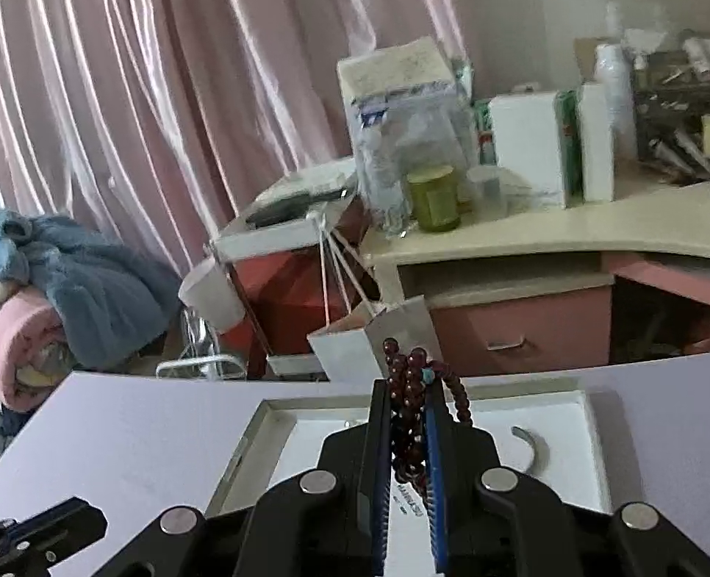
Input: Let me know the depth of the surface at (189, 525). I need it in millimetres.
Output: 65 mm
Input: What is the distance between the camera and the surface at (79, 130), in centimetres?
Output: 112.5 cm
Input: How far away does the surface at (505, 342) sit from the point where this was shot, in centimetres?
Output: 75.5 cm
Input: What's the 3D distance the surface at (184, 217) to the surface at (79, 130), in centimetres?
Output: 47.1 cm
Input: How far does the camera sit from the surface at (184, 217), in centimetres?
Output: 115.3 cm
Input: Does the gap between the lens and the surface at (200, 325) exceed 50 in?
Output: No
